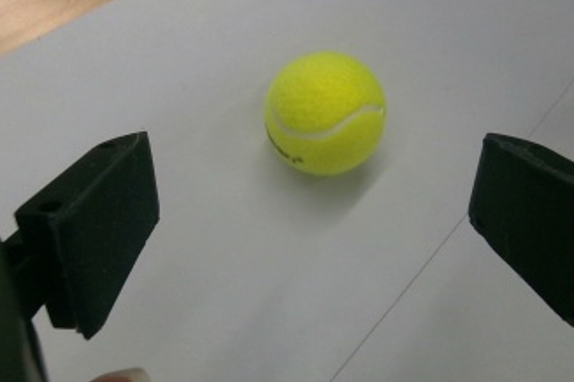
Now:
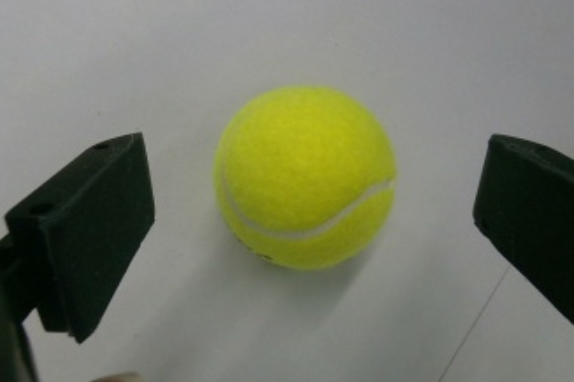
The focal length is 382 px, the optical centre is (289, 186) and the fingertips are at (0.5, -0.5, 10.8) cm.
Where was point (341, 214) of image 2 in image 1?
[346, 120]
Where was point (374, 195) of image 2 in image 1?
[368, 113]
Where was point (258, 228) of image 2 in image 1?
[293, 133]
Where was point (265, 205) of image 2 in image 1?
[299, 115]
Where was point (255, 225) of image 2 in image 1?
[291, 131]
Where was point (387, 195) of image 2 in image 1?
[378, 116]
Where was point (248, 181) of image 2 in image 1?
[288, 101]
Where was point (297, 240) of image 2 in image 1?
[319, 138]
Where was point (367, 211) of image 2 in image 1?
[364, 121]
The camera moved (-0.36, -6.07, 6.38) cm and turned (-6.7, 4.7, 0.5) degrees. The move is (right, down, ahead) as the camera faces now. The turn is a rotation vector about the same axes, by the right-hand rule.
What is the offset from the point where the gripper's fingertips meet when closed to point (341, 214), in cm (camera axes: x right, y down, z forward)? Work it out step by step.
In image 1: (346, 120)
Lens distortion: small
With the camera's turn undone = (346, 120) rotated by (6.7, -4.7, -0.5) degrees = (315, 73)
Disparity in y = 73 - 214 = -141 px
Pixels from centre = 73 - 186 = -113 px
Depth = (focal length * move down - pixels from centre * move ahead) / disparity = (382 * (-6.07) - (-113) * 6.38) / (-141) = (-2318.74 - (-720.94)) / (-141) = -1597.8 / (-141) = 11.3 cm
Right of the camera = (x - centre x) * depth / focal length = (341 - 289) * 11.3 / 382 = 1.5 cm
Down from the camera = (y - centre y) * depth / focal length = (214 - 186) * 11.3 / 382 = 0.8 cm
From the fingertips = (right, down, depth) - fingertips = (1.5, 0.8, 11.3) - (0.5, -0.5, 10.8) = (1.0, 1.3, 0.5) cm
Is that point where the fingertips would close? maybe
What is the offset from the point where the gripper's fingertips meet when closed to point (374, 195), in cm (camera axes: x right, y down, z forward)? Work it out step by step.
In image 1: (368, 113)
Lens distortion: small
With the camera's turn undone = (368, 113) rotated by (6.7, -4.7, -0.5) degrees = (337, 66)
Disparity in y = 66 - 195 = -129 px
Pixels from centre = 66 - 186 = -120 px
Depth = (focal length * move down - pixels from centre * move ahead) / disparity = (382 * (-6.07) - (-120) * 6.38) / (-129) = (-2318.74 - (-765.6)) / (-129) = -1553.14 / (-129) = 12.0 cm
Right of the camera = (x - centre x) * depth / focal length = (374 - 289) * 12.0 / 382 = 2.7 cm
Down from the camera = (y - centre y) * depth / focal length = (195 - 186) * 12.0 / 382 = 0.3 cm
From the fingertips = (right, down, depth) - fingertips = (2.7, 0.3, 12.0) - (0.5, -0.5, 10.8) = (2.2, 0.8, 1.2) cm
Is that point where the fingertips would close? maybe
